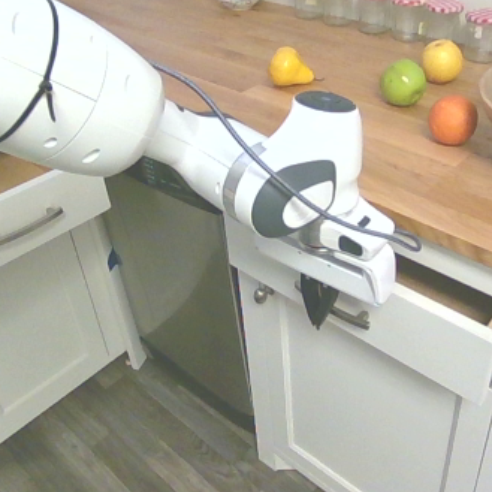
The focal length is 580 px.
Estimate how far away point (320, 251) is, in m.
0.726
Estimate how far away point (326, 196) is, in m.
0.603
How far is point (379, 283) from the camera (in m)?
0.678
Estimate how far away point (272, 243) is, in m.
0.772
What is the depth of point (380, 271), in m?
0.671
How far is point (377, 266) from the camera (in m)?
0.667
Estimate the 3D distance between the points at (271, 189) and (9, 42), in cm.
28.3
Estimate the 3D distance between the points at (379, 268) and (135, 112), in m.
0.369
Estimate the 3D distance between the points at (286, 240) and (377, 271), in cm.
14.1
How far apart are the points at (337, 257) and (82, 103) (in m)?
0.417
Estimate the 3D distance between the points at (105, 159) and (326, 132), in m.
0.257
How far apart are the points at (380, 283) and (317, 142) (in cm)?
19.5
